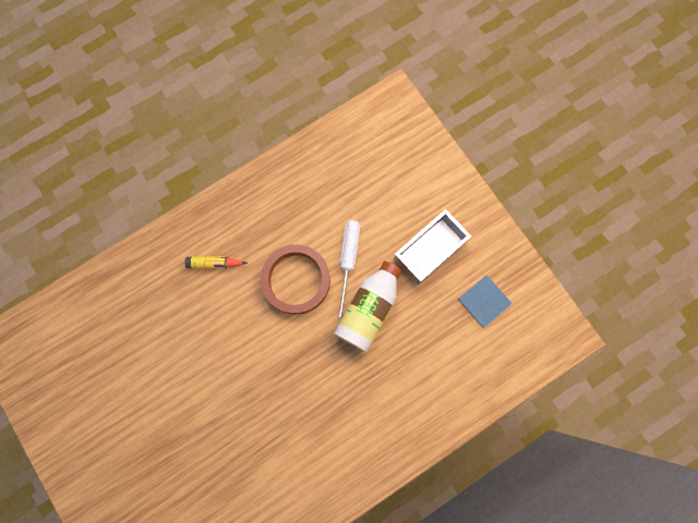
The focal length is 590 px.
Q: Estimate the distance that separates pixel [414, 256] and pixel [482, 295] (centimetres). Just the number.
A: 11.2
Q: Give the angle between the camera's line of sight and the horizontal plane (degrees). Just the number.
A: 79
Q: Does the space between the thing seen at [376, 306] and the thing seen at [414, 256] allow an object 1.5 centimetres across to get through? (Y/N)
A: N
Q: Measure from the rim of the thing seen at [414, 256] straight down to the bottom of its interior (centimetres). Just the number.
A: 3.4
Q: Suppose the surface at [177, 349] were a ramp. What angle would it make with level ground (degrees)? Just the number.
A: 0
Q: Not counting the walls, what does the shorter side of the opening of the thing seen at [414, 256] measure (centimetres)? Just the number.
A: 4.4
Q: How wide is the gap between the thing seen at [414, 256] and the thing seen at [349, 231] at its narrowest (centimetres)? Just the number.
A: 5.5
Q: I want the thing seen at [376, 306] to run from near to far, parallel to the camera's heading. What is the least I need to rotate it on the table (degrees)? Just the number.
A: 33
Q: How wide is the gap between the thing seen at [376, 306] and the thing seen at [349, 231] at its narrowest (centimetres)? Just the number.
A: 0.6
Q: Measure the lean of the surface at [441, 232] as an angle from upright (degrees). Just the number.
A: 90
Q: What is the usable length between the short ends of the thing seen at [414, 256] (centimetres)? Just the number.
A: 8.9
